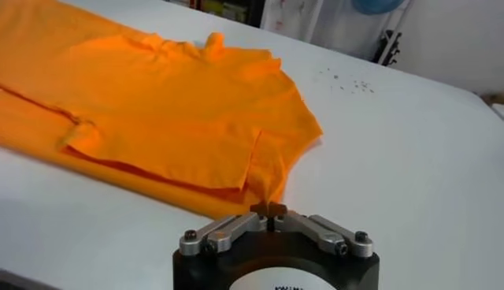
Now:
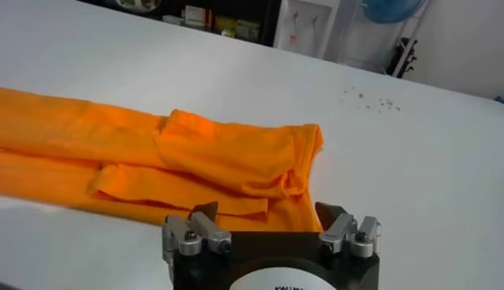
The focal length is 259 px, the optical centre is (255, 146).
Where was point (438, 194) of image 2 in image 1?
[403, 171]
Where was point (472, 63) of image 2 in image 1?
[451, 59]
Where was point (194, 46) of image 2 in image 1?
[170, 19]
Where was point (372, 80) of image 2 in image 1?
[350, 64]
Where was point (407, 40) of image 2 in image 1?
[391, 32]
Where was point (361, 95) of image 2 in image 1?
[336, 76]
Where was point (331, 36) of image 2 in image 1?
[318, 25]
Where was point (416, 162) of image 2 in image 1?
[385, 142]
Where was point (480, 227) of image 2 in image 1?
[440, 203]
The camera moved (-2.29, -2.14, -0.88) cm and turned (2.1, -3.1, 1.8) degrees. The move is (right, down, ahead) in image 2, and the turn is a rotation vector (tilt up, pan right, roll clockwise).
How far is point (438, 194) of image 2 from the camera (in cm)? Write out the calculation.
In image 1: (403, 171)
Lens distortion: small
With the camera's turn undone = (403, 171) rotated by (-2.1, 3.1, -1.8) degrees = (424, 177)
Shift in y = 177 - 194 = -17 px
Pixels from centre = 177 - 146 = 31 px
Depth = (focal length * move down - pixels from centre * move ahead) / shift = (259 * (-2.14) - 31 * (-0.88)) / (-17) = (-554.26 - (-27.28)) / (-17) = -526.98 / (-17) = 31.0 cm
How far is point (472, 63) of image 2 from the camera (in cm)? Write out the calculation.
In image 1: (451, 59)
Lens distortion: small
With the camera's turn undone = (451, 59) rotated by (-2.1, 3.1, -1.8) degrees = (469, 59)
Shift in y = 59 - 63 = -4 px, too small to triangulate
Depth by eye: about 167.5 cm
